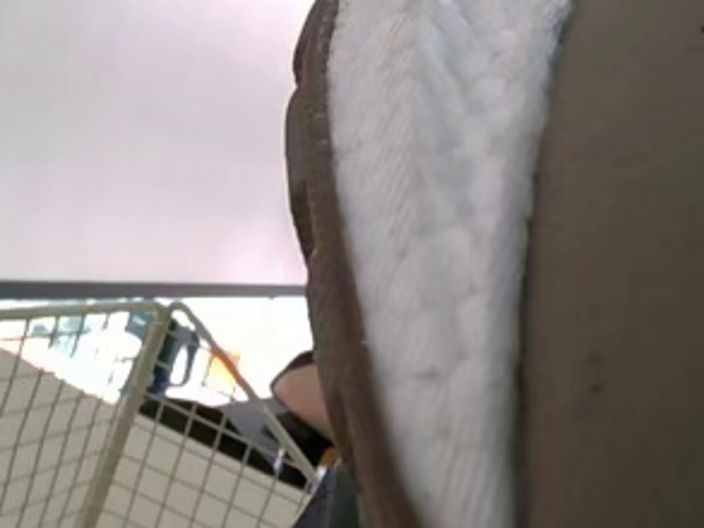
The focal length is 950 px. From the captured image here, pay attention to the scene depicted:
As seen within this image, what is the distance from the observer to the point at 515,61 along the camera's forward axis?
7.2cm

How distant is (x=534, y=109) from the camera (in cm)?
6.9

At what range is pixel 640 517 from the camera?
5.5 centimetres

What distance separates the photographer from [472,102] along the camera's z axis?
0.069 meters

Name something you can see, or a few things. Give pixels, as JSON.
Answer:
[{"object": "window", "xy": [193, 25]}]

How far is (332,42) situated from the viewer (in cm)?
7.4
